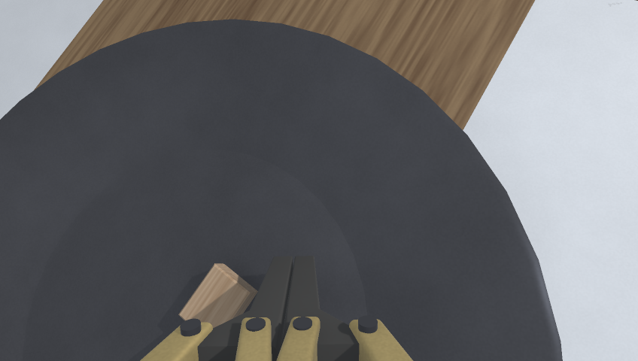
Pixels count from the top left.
How far does the plate at pixel column 249, row 189 lie from the point of view of this shot? Answer in a sentence. That's 14 centimetres.
Depth of the block at pixel column 219, row 297 from the viewer? Tell me briefly. About 12 centimetres.
Pixel column 356, row 274 and pixel column 62, row 233: which is further from the camera? Answer in a sentence. I think pixel column 62, row 233.
